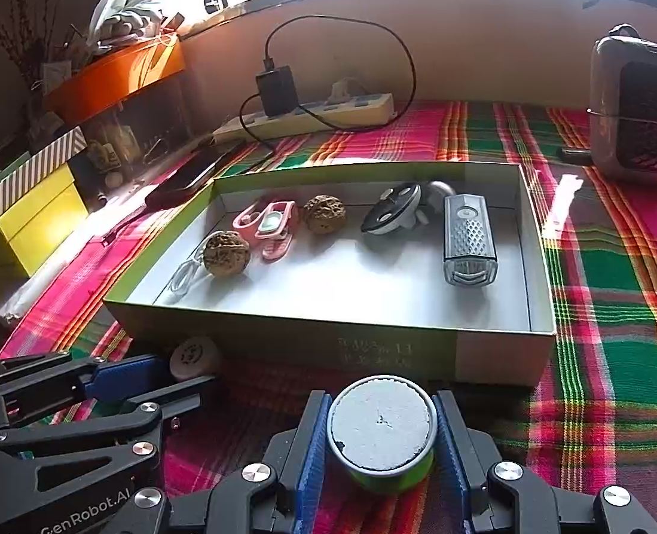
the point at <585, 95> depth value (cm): 39
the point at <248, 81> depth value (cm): 57
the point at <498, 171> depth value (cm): 22
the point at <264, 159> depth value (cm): 41
